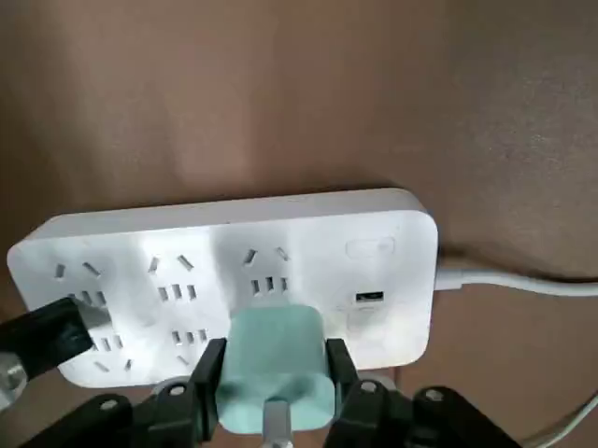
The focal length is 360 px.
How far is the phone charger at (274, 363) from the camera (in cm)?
13.2
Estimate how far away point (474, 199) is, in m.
0.176
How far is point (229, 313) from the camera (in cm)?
16.4
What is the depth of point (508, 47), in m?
0.147
